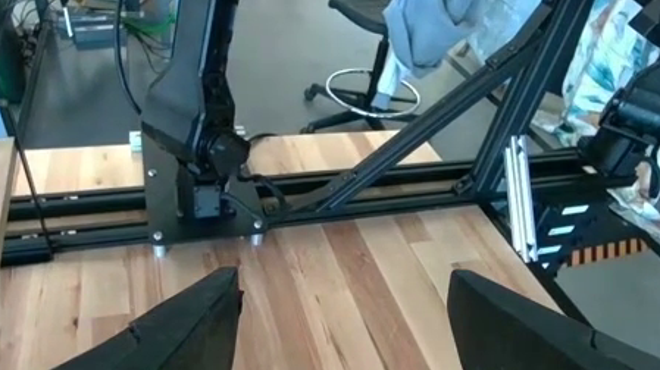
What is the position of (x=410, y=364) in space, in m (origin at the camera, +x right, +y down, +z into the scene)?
(0.076, 0.170, 0.444)

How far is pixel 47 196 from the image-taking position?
510 millimetres

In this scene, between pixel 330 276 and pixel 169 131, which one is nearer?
pixel 169 131

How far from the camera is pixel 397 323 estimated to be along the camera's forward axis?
0.480 meters

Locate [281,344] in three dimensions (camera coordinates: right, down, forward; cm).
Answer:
(-4.6, 15.0, 44.0)

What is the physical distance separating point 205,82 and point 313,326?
253 millimetres

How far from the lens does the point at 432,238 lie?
0.587 meters

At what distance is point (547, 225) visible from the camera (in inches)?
28.25

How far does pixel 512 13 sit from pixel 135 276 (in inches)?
115.22

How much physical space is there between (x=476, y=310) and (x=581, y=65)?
320.7 centimetres

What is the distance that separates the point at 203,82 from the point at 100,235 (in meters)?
0.202

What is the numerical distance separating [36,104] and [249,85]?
36.60 inches

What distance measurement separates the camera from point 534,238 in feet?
1.930

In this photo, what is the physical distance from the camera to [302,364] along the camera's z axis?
0.425m

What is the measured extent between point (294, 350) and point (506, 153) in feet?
1.162

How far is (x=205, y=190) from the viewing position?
49.4cm

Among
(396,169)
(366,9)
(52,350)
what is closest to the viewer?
(52,350)

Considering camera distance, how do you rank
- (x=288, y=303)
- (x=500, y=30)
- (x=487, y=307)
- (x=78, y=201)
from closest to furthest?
(x=487, y=307) < (x=288, y=303) < (x=78, y=201) < (x=500, y=30)

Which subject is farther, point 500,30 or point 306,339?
point 500,30

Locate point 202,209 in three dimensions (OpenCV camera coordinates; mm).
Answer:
(-138, 26, 506)

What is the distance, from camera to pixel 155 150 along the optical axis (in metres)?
0.591

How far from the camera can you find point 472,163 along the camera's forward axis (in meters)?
0.632

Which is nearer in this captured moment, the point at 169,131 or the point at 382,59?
the point at 169,131
